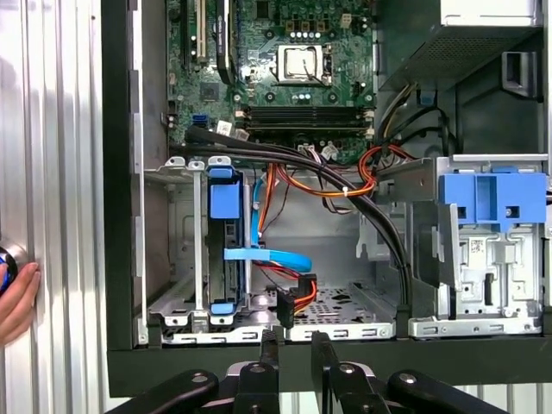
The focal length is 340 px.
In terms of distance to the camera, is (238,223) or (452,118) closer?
(238,223)

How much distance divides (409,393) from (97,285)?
0.411 m

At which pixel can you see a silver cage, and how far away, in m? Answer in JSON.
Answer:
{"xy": [508, 290], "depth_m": 0.267}

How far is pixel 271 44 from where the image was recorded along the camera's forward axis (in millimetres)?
402

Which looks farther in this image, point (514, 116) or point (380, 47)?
point (380, 47)

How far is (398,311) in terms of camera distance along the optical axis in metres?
0.258

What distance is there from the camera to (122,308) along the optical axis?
9.61 inches

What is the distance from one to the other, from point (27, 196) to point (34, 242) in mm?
57

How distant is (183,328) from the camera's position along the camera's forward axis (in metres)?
0.260

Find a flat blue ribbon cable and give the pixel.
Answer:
[266,256]

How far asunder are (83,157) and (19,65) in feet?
0.441

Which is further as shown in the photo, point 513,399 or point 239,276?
point 513,399

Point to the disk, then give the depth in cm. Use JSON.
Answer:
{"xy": [223, 251], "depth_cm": 26.7}

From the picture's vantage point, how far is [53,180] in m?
0.411

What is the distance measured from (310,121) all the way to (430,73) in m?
0.139

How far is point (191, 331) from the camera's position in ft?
0.842

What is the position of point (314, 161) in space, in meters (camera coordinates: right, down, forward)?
(0.038, -0.050, 0.344)

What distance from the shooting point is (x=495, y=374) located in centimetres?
25.6

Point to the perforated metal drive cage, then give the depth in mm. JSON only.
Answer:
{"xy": [345, 310], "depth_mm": 320}

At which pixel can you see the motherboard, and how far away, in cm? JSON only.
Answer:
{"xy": [285, 51], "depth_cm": 39.7}

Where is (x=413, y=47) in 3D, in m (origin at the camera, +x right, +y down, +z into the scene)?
(0.129, -0.155, 0.318)

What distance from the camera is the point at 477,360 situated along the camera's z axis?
25.6 cm
